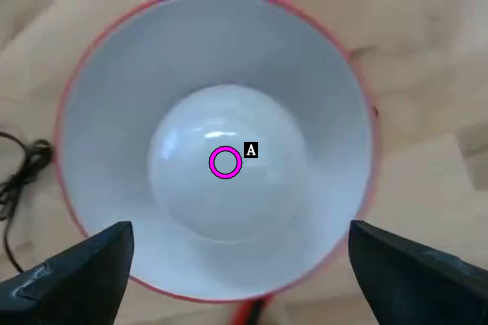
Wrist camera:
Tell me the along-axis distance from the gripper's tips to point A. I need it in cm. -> 0.9 cm
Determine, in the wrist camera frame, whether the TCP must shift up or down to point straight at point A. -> up
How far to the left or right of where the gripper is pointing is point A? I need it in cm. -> 0.5 cm to the left
